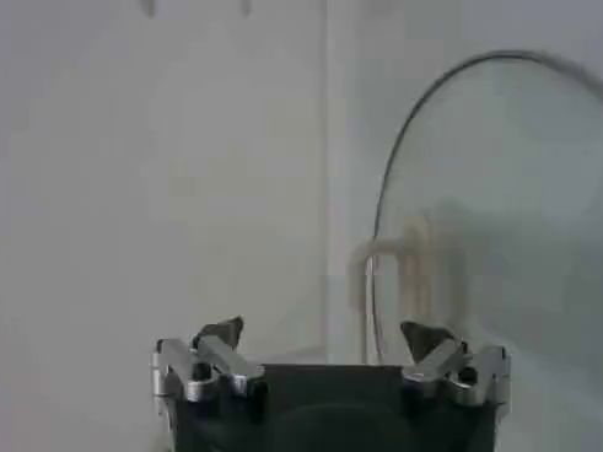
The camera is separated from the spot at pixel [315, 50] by 58 cm.
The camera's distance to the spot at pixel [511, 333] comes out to 22 cm.
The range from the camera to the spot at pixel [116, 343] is 59 cm.
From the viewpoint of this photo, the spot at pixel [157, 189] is 58 cm away.
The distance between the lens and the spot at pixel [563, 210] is 18 cm.
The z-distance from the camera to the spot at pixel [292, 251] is 60 cm.
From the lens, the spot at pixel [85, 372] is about 59 cm away.
